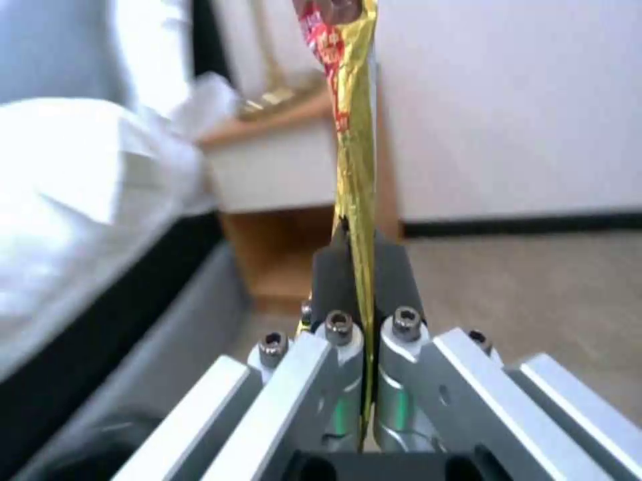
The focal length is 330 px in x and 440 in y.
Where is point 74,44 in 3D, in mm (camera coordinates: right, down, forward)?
(-585, -350, 768)

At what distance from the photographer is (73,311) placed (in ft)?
2.05

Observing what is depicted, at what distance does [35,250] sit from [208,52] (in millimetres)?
689

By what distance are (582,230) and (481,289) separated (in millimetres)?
289

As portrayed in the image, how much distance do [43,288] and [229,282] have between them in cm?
44.3

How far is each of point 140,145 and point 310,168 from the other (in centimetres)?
34.9

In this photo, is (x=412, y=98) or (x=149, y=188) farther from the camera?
(x=412, y=98)

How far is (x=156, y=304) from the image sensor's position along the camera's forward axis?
2.552 ft

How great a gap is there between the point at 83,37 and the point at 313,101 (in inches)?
22.86

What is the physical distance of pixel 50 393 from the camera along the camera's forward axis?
0.60m

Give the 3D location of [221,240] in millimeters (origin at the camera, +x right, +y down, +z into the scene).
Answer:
(-300, -1, 975)

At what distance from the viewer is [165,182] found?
740 mm

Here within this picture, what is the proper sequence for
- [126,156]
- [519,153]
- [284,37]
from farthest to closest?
[284,37] > [519,153] > [126,156]

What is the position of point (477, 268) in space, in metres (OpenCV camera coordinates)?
(0.406, 0.054, 0.846)

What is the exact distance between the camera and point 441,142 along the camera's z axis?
2.930ft

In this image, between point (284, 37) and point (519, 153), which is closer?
point (519, 153)

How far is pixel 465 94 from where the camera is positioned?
823 millimetres

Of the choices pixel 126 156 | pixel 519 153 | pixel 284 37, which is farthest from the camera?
pixel 284 37

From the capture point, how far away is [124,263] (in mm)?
707

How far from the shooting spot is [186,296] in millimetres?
833

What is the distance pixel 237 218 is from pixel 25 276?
48.1 centimetres

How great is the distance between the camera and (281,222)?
1115mm

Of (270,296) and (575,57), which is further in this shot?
(270,296)
